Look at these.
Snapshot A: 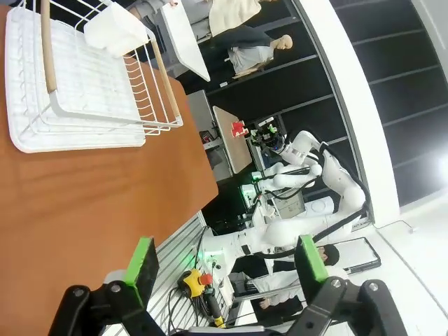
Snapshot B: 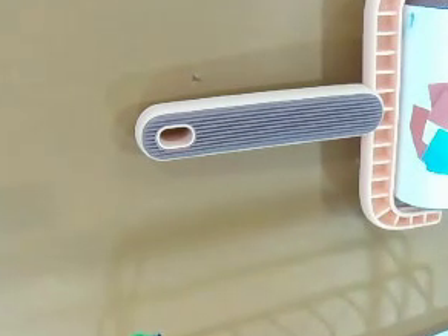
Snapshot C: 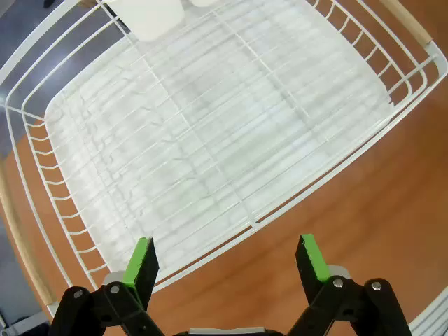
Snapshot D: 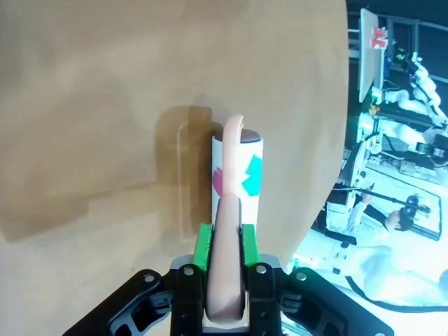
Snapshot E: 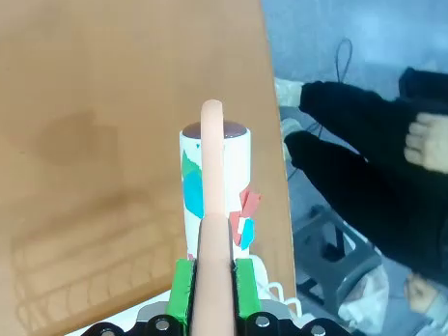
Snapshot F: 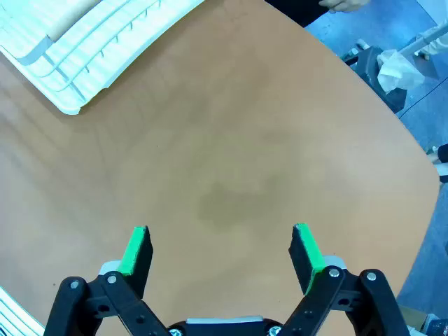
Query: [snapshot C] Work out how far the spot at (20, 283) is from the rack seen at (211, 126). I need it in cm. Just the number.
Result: 154
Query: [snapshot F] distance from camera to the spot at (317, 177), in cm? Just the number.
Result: 33
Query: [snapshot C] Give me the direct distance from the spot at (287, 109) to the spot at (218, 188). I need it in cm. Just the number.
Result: 13
